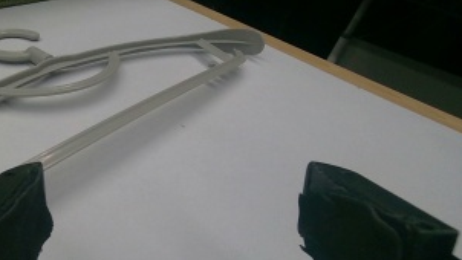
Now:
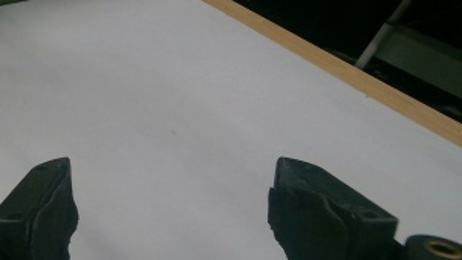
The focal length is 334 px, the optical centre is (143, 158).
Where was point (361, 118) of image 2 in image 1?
[359, 107]
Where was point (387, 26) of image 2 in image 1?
[343, 39]
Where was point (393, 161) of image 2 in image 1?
[399, 144]
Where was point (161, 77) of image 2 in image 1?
[159, 75]
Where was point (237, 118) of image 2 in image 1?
[243, 111]
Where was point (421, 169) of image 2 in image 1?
[426, 150]
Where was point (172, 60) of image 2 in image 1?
[166, 59]
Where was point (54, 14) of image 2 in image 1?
[39, 19]
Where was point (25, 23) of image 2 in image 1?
[9, 28]
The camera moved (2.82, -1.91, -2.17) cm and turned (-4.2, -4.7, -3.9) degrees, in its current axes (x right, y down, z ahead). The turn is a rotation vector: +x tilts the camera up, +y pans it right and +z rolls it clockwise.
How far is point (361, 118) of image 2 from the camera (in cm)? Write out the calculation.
Match in image 1: (359, 107)
Lens distortion: small
With the camera's turn undone = (359, 107) rotated by (4.2, 4.7, 3.9) degrees = (407, 95)
Disparity in x = 407 - 361 = 46 px
Pixels from centre = 407 - 143 = 264 px
Depth = (focal length * move right - pixels from centre * move ahead) / disparity = (334 * 2.82 - 264 * (-2.17)) / 46 = (941.88 - (-572.88)) / 46 = 1514.76 / 46 = 32.9 cm
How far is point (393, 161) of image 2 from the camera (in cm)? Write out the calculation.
Match in image 1: (399, 144)
Lens distortion: small
With the camera's turn undone = (399, 144) rotated by (4.2, 4.7, 3.9) degrees = (448, 137)
Disparity in x = 448 - 393 = 55 px
Pixels from centre = 448 - 143 = 305 px
Depth = (focal length * move right - pixels from centre * move ahead) / disparity = (334 * 2.82 - 305 * (-2.17)) / 55 = (941.88 - (-661.85)) / 55 = 1603.73 / 55 = 29.2 cm
